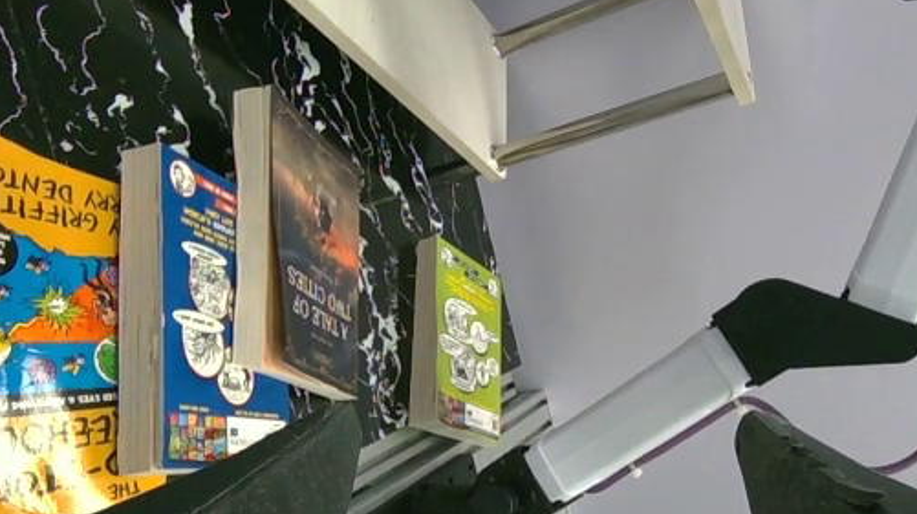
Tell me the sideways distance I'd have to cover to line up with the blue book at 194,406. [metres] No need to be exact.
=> left: 0.22
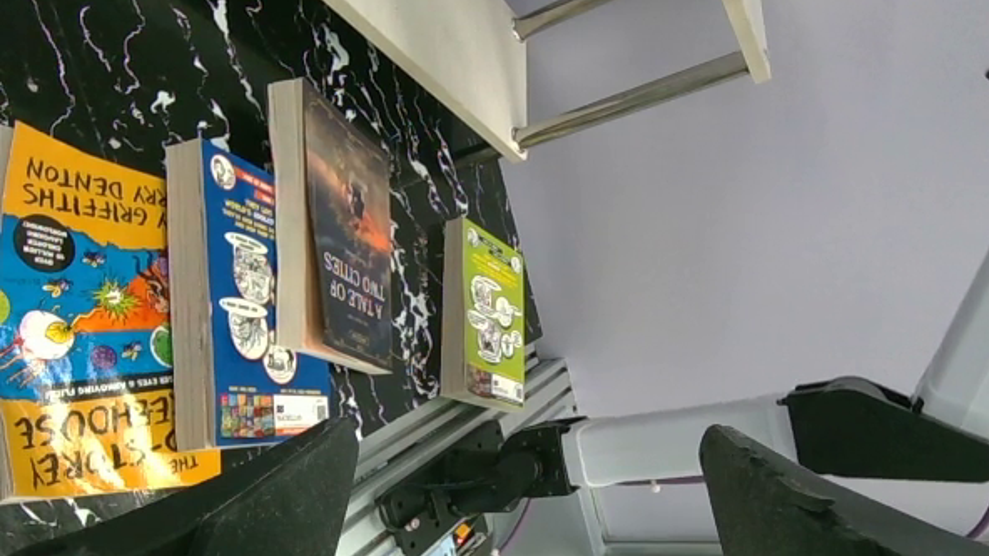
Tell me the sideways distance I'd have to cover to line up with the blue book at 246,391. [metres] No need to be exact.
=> left: 0.19
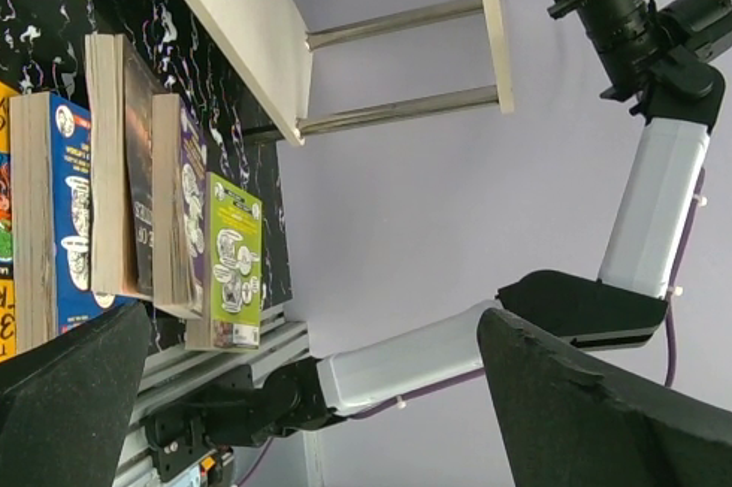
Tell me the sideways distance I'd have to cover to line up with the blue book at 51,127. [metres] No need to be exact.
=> left: 0.19
